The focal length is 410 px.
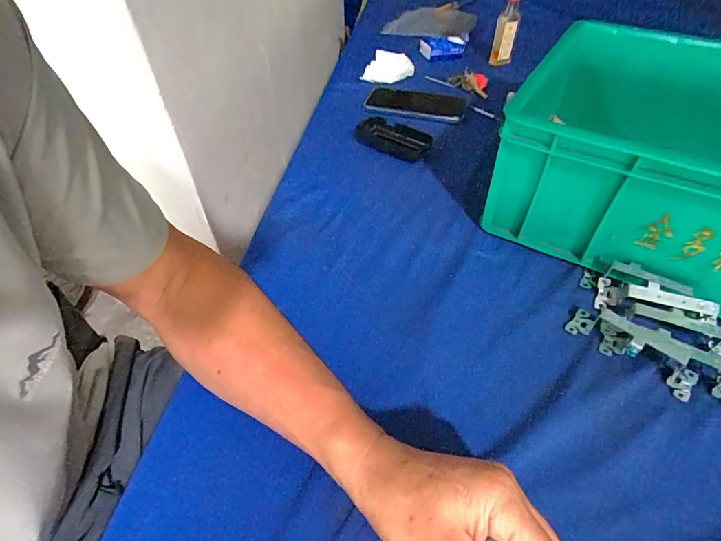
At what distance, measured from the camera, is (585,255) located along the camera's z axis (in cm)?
42.6

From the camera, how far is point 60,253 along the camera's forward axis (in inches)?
10.05

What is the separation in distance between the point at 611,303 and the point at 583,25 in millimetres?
366

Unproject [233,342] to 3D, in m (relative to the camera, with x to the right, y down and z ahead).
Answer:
(-0.098, 0.055, 0.313)

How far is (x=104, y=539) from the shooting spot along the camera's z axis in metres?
0.350

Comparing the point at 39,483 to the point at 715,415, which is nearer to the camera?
the point at 39,483

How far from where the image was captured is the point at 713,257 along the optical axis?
0.361 metres

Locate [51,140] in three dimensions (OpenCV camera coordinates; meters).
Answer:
(-0.169, -0.071, 0.222)

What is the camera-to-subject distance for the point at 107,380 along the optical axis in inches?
16.92

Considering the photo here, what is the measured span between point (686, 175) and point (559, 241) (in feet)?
0.431

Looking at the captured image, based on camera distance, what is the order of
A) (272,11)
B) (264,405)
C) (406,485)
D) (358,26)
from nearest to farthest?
(406,485) < (264,405) < (272,11) < (358,26)

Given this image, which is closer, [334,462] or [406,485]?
[406,485]

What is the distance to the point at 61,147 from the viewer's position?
22.9 centimetres

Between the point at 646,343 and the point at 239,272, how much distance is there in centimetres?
35.3

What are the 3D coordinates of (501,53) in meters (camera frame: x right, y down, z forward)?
(0.265, -0.407, 0.764)

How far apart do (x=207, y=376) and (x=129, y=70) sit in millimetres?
582

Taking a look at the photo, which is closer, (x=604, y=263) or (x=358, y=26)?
(x=604, y=263)

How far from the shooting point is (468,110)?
2.154ft

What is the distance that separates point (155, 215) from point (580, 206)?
15.10 inches

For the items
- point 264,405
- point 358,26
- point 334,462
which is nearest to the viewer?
point 334,462

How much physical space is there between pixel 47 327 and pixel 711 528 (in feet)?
1.472

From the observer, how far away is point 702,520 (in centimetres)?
27.9

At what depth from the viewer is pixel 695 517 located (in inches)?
11.01
